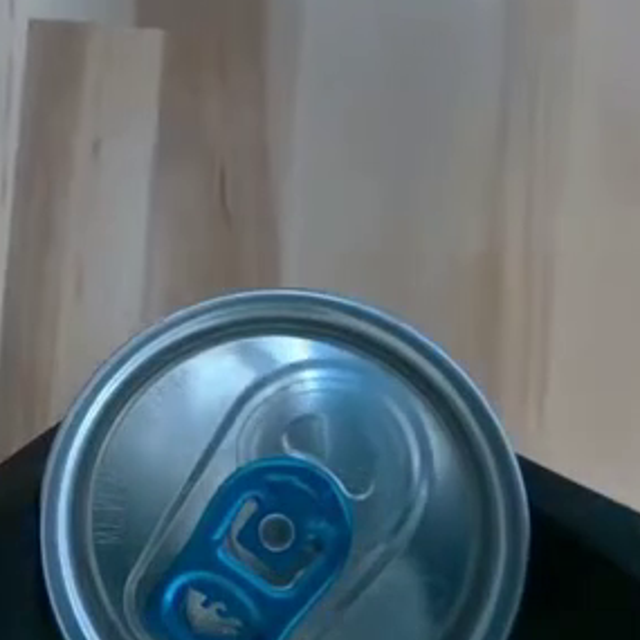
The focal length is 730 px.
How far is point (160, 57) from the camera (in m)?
0.233
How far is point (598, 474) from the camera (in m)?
0.231
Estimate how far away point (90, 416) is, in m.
0.077
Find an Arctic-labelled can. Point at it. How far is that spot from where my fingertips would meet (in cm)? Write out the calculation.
Where the fingertips would meet: at (283, 460), depth ≈ 10.9 cm
Arctic-labelled can: at (286, 515), depth ≈ 7.4 cm
Ahead = object depth - fingertip depth = 7.4 - 10.9 = -3.5 cm
Right of the fingertips ≈ -0.3 cm
Down from the fingertips ≈ 0.0 cm
Distance = sqrt(ahead^2 + right^2 + down^2) = sqrt((-3.5)^2 + (-0.3)^2 + 0.0^2) = 3.5 cm
